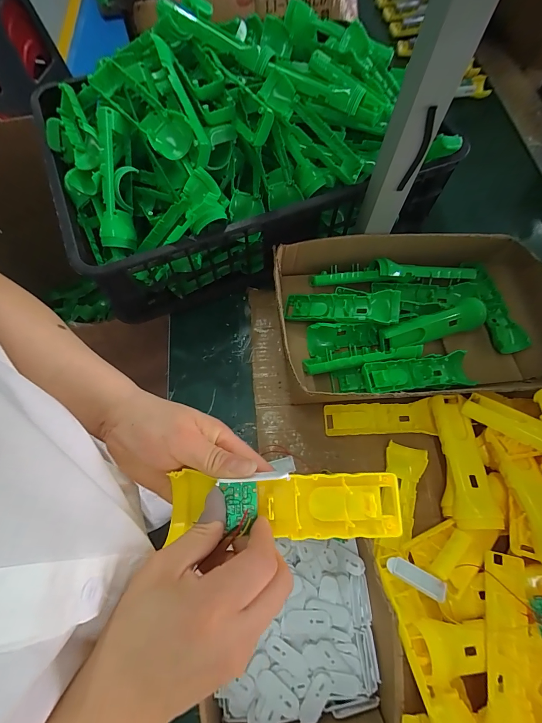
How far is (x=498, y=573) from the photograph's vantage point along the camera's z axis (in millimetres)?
350

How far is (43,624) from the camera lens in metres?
0.14

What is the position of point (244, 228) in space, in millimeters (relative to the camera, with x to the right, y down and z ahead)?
(-36, -179, 448)

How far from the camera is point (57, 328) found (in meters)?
0.28

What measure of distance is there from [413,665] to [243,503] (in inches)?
10.65

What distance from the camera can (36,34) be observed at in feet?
4.86

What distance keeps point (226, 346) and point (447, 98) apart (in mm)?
396

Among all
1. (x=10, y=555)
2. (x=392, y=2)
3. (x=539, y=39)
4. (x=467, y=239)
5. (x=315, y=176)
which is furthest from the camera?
(x=392, y=2)

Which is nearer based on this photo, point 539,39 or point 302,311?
point 302,311

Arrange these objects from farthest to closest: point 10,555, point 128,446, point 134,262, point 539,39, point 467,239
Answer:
point 539,39
point 467,239
point 134,262
point 128,446
point 10,555

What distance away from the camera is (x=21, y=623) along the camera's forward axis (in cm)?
13.6

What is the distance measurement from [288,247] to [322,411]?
245 millimetres

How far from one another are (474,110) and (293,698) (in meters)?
1.20

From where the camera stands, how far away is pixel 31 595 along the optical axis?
5.53 inches

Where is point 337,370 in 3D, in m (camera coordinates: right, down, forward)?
(0.096, 0.012, 0.480)

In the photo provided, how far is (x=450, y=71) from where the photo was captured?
318 mm

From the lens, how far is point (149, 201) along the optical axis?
484 mm

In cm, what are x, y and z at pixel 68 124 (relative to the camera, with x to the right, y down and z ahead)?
(-30.0, -35.2, 49.4)

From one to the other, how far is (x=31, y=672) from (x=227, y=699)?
301 mm

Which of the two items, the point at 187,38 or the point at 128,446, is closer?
the point at 128,446

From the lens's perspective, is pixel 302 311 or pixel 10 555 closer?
pixel 10 555

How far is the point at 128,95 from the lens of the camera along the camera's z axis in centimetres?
45.6

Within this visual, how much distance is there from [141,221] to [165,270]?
0.09 meters
